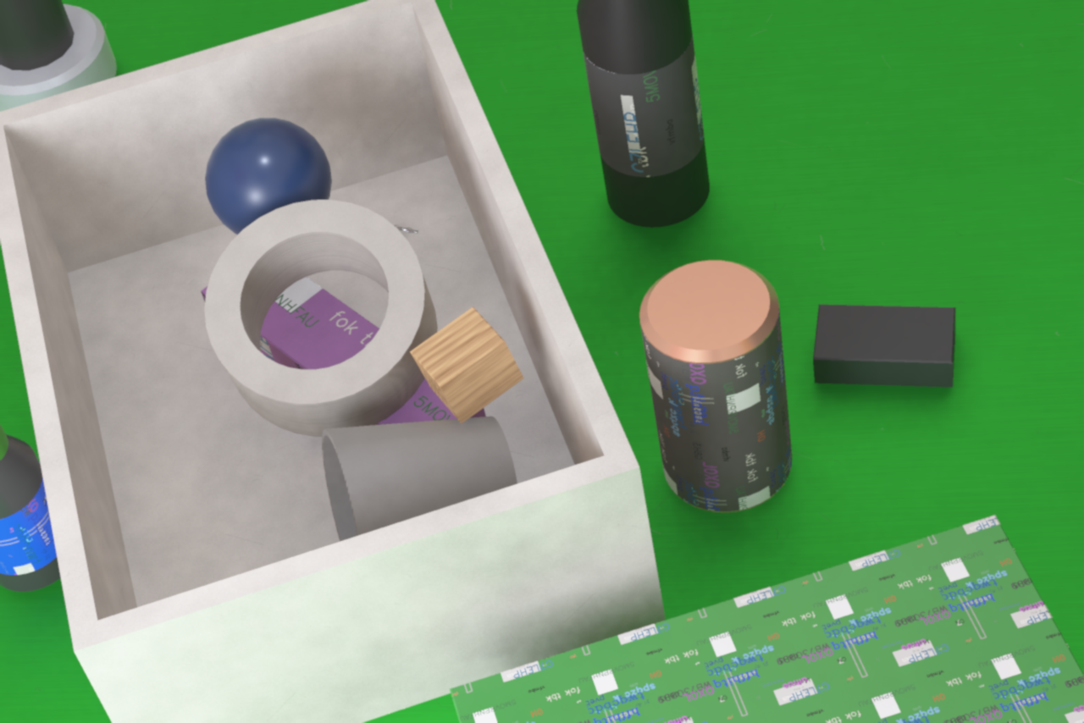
Q1. Tell me how far into the scene the can located at 718,384 sits, measured from the camera. Report lengths in meters. Number only.
A1. 1.007

Q2. Compute the depth of the surface at 1009,100 in camera coordinates. Report lengths in meters. Number only.
A2. 1.256

Q3. Let me check the distance from the cup located at 411,469 to the ball located at 264,171. Report lengths in meters. Number only.
A3. 0.189

Q4. Determine whether the surface at 80,317 or the cup located at 411,469 is closer to the camera.
A4. cup located at 411,469

